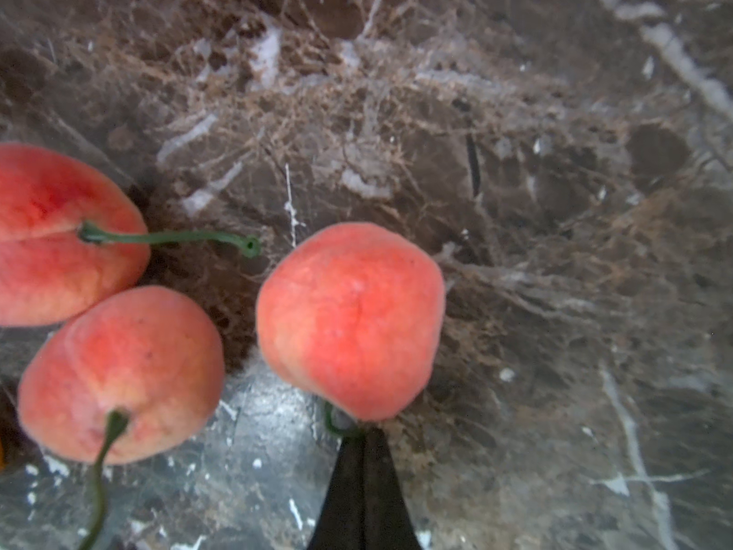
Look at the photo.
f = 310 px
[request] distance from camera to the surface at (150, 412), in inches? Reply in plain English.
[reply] About 2.7 in.
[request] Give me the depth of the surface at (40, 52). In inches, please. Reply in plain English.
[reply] About 3.8 in.
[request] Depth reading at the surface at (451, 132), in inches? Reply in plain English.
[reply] Estimated at 3.5 in.
